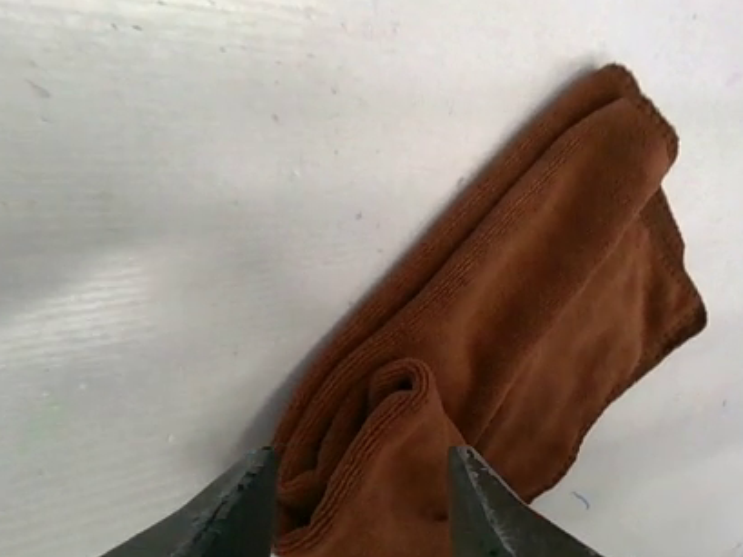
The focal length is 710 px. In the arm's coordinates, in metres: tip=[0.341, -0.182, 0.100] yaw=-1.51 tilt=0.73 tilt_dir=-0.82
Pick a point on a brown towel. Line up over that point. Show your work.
Brown towel: at (545, 293)
Where the gripper would land: (204, 321)
Gap right in the image ≈ 0.131 m
Gap up in the image ≈ -0.012 m (measured parallel to the ground, though from here the point appears above the landing spot)
Image right, in the arm's axes = (cos(yaw), sin(yaw)) = (cos(-1.51), sin(-1.51)) = (0.061, -0.998)
Image up, in the arm's axes = (-sin(yaw), cos(yaw)) = (0.998, 0.061)
Move = gap right × image right + gap up × image up = 0.131 × (0.061, -0.998) + (-0.012) × (0.998, 0.061) = (-0.004, -0.131) m
Goal = tip + move = (0.341, -0.182) + (-0.004, -0.131) = (0.337, -0.313) m
Length of the move = √((-0.004)² + (-0.131)²) = 0.131 m
Already lined up (within 0.02 m)? 0.131 ≥ 0.02, so no
